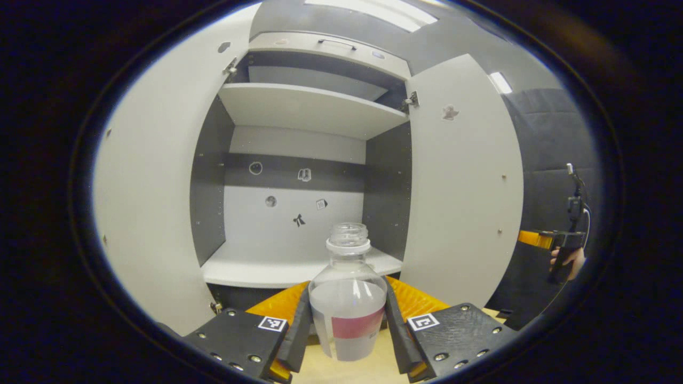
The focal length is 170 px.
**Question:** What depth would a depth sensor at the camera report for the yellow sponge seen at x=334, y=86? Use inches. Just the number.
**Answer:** no yellow sponge in view

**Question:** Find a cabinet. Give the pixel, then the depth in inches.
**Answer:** x=299, y=160, 22.4 inches

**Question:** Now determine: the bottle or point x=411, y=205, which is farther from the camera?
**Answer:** point x=411, y=205

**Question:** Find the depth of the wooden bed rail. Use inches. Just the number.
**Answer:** not in frame

